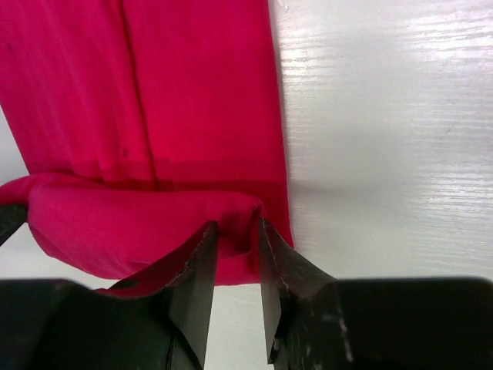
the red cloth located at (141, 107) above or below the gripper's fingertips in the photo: Above.
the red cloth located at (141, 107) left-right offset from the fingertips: 2.3 in left.
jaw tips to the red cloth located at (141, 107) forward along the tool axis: 2.9 in.
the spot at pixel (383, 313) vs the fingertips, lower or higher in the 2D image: Lower.
